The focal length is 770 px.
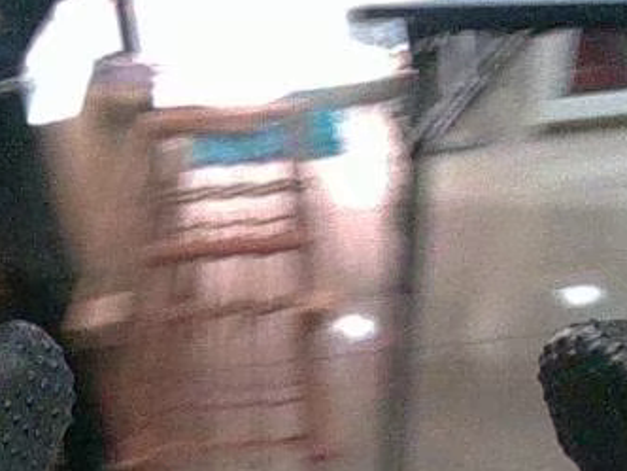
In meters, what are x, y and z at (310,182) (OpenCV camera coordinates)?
(-0.005, -0.060, 0.910)

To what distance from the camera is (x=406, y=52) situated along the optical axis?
2.363ft

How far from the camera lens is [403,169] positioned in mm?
806

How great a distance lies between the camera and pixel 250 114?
1048 mm

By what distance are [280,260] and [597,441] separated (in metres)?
0.746

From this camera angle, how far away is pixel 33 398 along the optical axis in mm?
83

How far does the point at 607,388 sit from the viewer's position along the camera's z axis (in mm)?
88

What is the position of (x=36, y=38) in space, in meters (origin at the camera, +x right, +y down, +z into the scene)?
(-0.249, -0.177, 0.687)

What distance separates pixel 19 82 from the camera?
0.603 m

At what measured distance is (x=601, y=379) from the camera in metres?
0.089

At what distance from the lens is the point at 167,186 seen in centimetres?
98.2

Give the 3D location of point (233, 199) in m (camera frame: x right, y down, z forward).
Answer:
(-0.098, -0.042, 0.936)

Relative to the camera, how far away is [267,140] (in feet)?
3.644
